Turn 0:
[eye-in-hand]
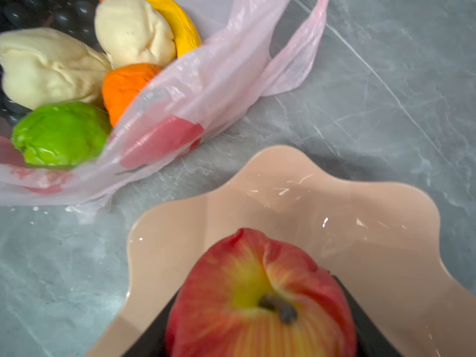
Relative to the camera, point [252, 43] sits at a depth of 12.9 centimetres.
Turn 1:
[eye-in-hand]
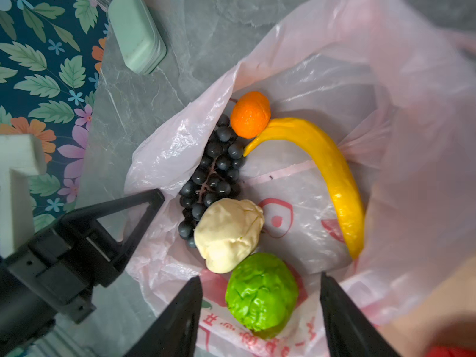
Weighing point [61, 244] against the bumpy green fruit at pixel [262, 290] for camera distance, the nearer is point [61, 244].
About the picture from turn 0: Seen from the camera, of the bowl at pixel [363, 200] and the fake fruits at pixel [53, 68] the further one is the fake fruits.
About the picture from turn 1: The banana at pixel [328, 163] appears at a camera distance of 19.4 centimetres.
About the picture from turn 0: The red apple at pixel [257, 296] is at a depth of 6.6 centimetres.
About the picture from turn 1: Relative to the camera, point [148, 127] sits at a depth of 39.3 centimetres.
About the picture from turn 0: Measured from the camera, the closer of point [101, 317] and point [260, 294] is point [260, 294].
